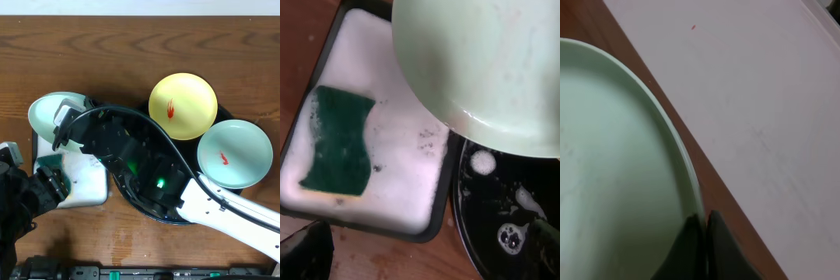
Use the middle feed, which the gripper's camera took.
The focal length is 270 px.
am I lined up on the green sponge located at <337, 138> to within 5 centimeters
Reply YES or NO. NO
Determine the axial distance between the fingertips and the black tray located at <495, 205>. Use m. approx. 0.231 meters
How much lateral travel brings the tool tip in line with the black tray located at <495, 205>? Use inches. right 3.7 inches
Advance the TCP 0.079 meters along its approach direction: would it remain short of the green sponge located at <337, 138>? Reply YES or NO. YES
